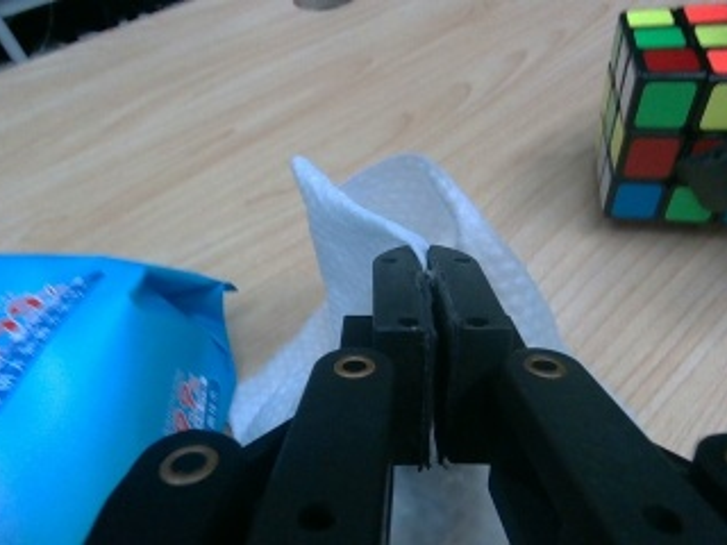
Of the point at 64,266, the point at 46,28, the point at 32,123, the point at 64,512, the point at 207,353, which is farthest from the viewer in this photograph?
the point at 46,28

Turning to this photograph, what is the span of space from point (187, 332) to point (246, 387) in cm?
3.5

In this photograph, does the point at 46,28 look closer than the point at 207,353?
No

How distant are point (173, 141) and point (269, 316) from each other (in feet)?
0.450

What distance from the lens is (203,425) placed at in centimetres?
13.7

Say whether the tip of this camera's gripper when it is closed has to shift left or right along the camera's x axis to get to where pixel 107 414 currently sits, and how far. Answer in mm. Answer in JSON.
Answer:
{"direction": "left", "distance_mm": 64}

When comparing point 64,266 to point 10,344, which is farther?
point 64,266

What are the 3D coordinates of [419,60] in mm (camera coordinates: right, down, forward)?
(34, -128, 295)

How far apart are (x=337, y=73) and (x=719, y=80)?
206 millimetres

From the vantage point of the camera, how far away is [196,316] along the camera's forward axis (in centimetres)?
15.6

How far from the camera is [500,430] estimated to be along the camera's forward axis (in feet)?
0.251

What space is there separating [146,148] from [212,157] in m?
0.041

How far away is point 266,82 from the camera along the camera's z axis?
297 millimetres

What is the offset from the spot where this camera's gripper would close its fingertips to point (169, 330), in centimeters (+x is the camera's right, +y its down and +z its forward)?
(-6.2, 0.7, 1.4)

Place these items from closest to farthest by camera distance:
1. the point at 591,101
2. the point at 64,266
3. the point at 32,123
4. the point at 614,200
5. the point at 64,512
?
the point at 64,512, the point at 64,266, the point at 614,200, the point at 591,101, the point at 32,123

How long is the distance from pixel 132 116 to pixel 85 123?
2.9 centimetres

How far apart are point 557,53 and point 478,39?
0.163 feet

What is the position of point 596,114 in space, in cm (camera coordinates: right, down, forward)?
(11.7, -7.9, 24.3)

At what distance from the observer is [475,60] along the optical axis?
0.289 meters

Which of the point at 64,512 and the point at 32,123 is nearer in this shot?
the point at 64,512

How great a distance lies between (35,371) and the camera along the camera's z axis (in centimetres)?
9.8

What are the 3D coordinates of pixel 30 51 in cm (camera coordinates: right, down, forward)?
(-111.6, -74.4, 166.9)

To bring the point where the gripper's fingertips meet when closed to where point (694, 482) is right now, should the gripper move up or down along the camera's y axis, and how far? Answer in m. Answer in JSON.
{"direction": "down", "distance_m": 0.017}

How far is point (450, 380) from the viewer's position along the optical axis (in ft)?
0.260

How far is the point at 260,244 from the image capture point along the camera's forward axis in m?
0.209

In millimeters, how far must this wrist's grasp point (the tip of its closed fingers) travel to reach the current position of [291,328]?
78

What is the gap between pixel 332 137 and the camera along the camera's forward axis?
0.831 ft
